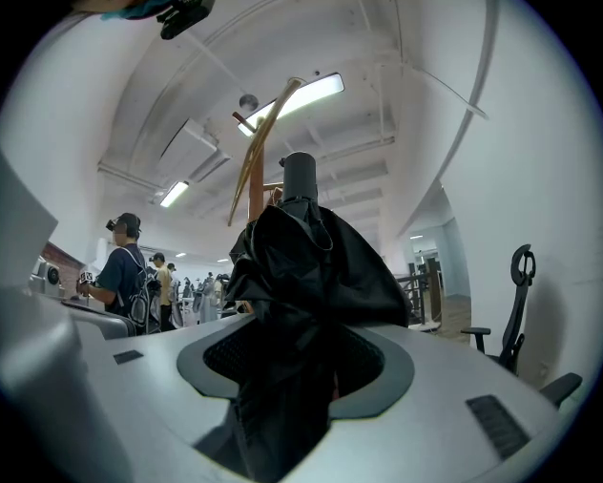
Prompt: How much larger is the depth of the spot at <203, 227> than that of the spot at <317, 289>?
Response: 3.85 m

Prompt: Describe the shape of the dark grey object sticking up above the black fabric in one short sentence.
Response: It is roughly cylindrical.

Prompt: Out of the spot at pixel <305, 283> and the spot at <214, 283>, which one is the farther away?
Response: the spot at <214, 283>

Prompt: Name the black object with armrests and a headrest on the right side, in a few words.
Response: An office chair

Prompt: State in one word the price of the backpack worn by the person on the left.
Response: Unknown

